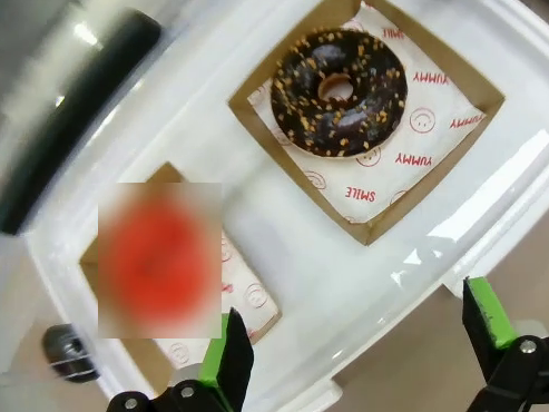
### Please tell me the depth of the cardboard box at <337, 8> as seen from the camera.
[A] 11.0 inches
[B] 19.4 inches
[A]

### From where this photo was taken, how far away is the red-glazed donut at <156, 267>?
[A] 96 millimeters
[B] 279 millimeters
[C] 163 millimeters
[B]

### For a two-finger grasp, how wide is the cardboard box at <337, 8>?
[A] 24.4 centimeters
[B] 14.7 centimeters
[B]

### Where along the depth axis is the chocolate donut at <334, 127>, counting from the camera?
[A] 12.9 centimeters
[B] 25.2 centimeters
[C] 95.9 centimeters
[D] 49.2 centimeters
[B]

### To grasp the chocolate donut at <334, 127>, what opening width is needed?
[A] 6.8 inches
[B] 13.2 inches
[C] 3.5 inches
[C]

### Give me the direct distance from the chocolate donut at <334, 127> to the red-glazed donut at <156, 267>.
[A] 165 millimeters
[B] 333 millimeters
[A]

